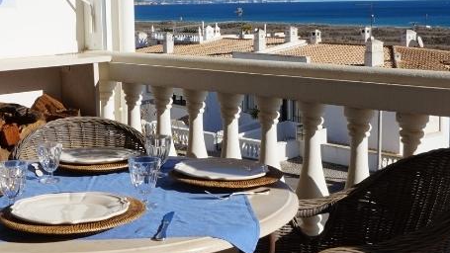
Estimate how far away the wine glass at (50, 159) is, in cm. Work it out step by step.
Endpoints: (49, 140), (49, 183)
True size ~ 11.2 cm
Size in the image = 183 - 140 = 43 px
Focal length ~ 730 px
Depth = focal length * true size / size in the image = 730 * 11.2 / 43 = 190.1 cm
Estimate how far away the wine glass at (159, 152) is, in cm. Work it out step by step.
Endpoints: (159, 134), (159, 171)
True size ~ 9.6 cm
Size in the image = 171 - 134 = 37 px
Depth = focal length * true size / size in the image = 730 * 9.6 / 37 = 189.4 cm
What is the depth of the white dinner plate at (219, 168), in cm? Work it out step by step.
Endpoints: (174, 165), (266, 172)
True size ~ 25.3 cm
Size in the image = sqrt((266 - 174)**2 + (172 - 165)**2) = 92 px
Depth = focal length * true size / size in the image = 730 * 25.3 / 92 = 200.8 cm
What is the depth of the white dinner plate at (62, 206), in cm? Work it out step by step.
Endpoints: (10, 210), (129, 204)
True size ~ 27.1 cm
Size in the image = sqrt((129 - 10)**2 + (210 - 204)**2) = 119 px
Depth = focal length * true size / size in the image = 730 * 27.1 / 119 = 166.2 cm
